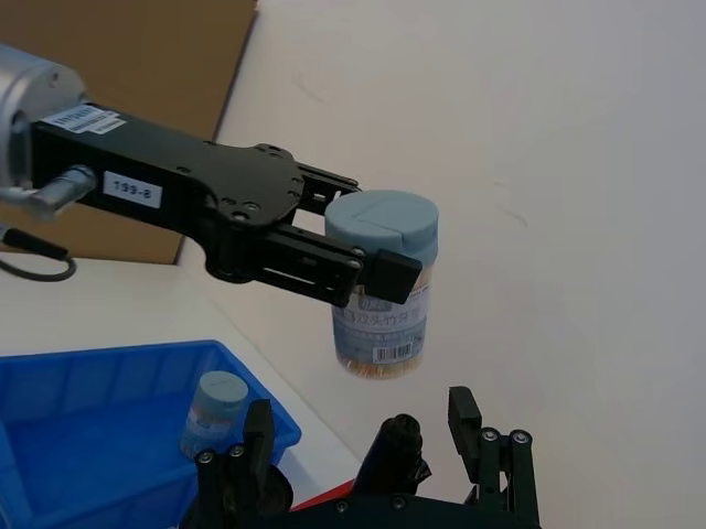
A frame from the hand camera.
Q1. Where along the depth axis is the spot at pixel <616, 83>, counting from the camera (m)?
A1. around 0.393 m

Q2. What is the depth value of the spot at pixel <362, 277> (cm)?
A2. around 17.4 cm

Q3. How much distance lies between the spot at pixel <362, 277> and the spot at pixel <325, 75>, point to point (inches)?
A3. around 21.5 in

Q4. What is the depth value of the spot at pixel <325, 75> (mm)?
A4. around 639 mm

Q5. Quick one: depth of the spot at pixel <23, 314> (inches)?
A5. around 21.7 in

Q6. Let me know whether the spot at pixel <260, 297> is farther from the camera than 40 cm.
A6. yes

